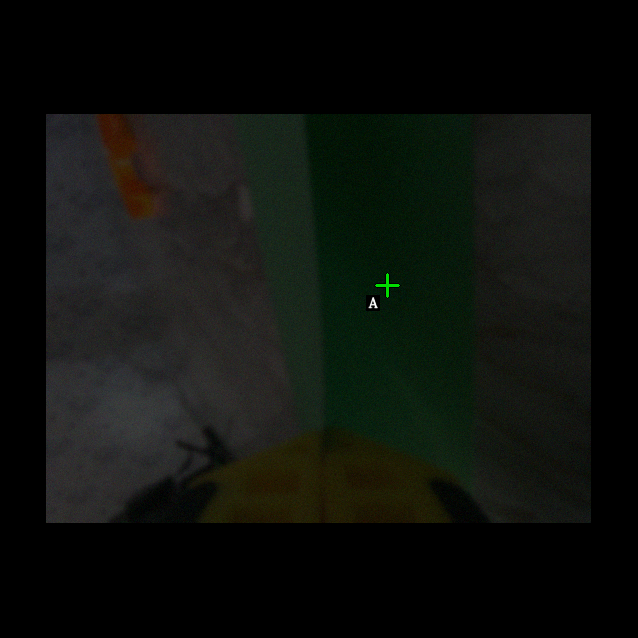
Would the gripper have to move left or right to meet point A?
Right.
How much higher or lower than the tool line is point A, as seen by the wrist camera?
Up by 4.2 cm.
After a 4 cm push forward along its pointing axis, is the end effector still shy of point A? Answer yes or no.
No.
